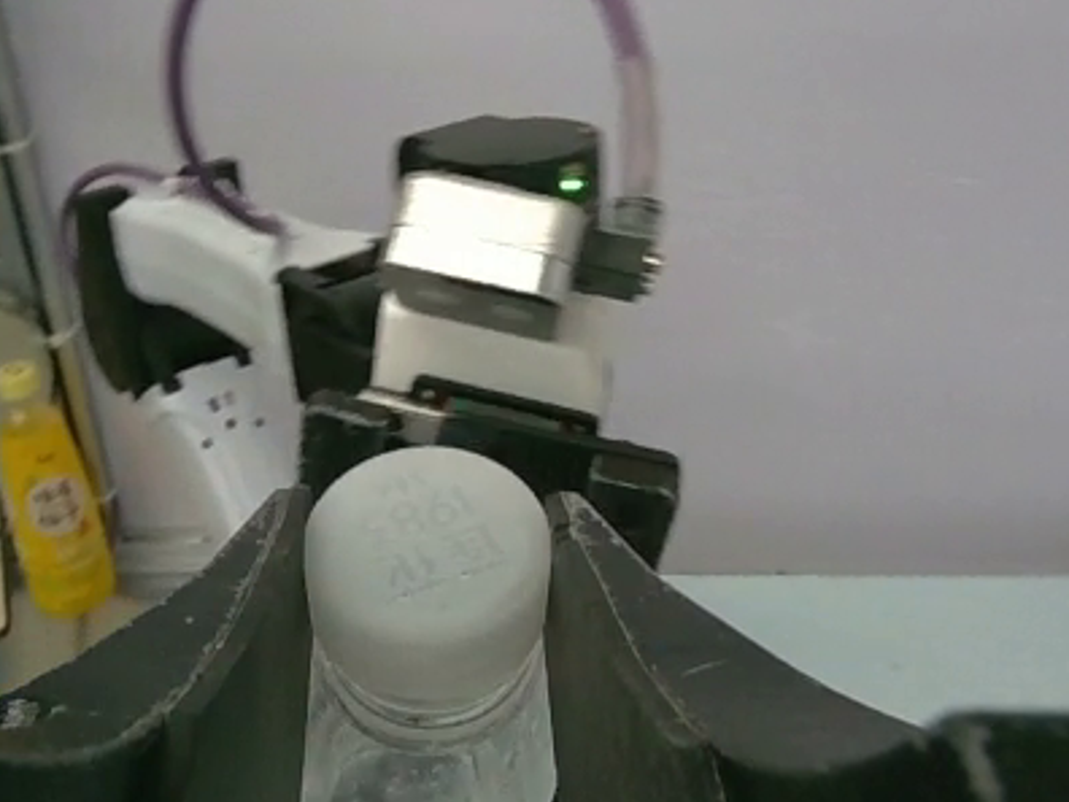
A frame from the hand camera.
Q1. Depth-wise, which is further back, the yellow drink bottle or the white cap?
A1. the yellow drink bottle

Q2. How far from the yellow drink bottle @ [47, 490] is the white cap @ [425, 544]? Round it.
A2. 29 inches

